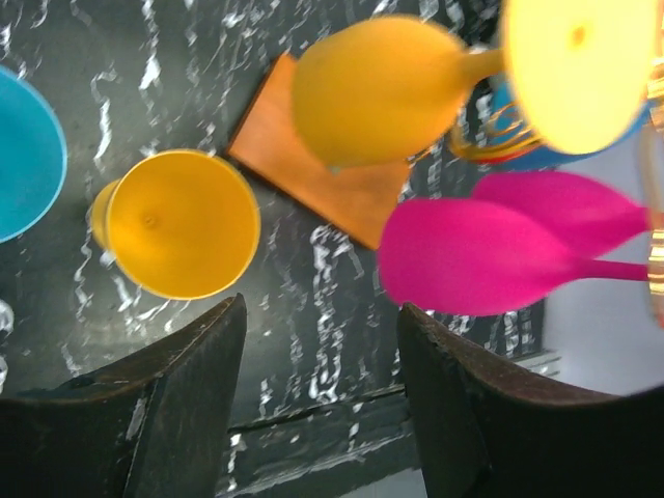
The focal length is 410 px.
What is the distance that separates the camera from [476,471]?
67 millimetres

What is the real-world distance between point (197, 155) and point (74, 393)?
18.8cm

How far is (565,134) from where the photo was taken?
0.13 metres

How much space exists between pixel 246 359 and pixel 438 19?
0.51 metres

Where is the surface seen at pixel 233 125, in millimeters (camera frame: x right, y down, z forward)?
(-90, -125, 401)

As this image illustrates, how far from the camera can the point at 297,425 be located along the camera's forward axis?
47.5 cm

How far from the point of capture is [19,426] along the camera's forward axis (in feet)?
0.14

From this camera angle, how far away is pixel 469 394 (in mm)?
69

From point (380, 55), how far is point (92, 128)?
26.2 cm

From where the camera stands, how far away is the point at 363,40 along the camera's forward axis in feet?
0.64

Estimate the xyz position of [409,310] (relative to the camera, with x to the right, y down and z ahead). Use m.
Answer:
(0.026, 0.018, 0.123)

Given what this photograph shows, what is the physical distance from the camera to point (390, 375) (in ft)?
1.81

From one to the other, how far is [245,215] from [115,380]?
0.18 metres

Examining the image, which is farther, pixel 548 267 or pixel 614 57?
pixel 548 267

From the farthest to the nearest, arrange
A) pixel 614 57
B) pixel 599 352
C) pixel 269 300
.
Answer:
pixel 599 352 → pixel 269 300 → pixel 614 57

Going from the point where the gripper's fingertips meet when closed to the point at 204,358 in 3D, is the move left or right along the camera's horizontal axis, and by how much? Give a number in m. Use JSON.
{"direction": "left", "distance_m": 0.026}

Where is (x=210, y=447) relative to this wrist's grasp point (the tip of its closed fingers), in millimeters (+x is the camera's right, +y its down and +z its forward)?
(-27, 30, -49)

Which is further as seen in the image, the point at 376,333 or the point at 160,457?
the point at 376,333

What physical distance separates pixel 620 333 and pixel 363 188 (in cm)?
57.6

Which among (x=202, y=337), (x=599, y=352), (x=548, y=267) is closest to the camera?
(x=202, y=337)

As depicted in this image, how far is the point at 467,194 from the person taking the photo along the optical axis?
0.61m

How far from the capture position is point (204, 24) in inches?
14.84

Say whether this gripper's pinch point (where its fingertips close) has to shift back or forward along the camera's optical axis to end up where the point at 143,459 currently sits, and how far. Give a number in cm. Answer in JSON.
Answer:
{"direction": "back", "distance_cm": 8.5}

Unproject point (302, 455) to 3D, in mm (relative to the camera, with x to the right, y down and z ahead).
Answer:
(-26, 243, 482)

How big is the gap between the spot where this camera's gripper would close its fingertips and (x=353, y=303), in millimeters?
361

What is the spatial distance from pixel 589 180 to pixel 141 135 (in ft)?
1.19

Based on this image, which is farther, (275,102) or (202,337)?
(275,102)
